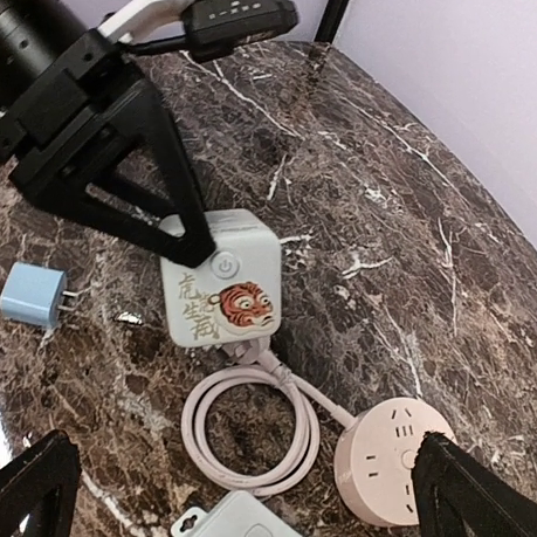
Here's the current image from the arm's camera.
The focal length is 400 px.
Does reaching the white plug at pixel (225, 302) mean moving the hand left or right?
Left
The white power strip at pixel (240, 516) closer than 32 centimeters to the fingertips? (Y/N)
Y
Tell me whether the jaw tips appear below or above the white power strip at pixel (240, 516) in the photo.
Above
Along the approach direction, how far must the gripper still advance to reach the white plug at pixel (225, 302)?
~3.9 inches
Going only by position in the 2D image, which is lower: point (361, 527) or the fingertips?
Point (361, 527)
